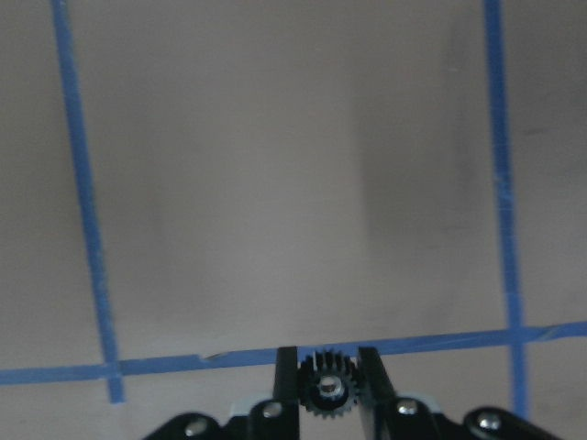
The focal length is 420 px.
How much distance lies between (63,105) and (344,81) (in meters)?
0.165

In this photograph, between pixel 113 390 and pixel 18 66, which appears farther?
pixel 113 390

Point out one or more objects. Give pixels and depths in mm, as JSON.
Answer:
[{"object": "small black toothed bearing gear", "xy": [327, 394], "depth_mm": 142}]

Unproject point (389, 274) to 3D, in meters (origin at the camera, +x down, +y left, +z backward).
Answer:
(0.035, -0.055, -0.257)

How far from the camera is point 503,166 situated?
0.249m

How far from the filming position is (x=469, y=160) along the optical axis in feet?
0.817

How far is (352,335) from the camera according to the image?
10.30 inches

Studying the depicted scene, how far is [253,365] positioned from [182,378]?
0.046 metres

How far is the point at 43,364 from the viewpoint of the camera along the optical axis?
0.875 ft

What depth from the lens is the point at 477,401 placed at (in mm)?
265

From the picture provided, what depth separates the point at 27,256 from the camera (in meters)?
0.259

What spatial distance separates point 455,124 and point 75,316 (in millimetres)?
258

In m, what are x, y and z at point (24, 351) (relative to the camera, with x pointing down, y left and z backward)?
(0.085, 0.174, -0.266)

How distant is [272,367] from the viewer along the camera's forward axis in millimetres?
265

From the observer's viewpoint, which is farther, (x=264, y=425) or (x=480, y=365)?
(x=480, y=365)

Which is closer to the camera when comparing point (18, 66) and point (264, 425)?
point (264, 425)

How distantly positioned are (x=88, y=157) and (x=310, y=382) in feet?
0.635

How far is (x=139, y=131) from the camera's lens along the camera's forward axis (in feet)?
0.820
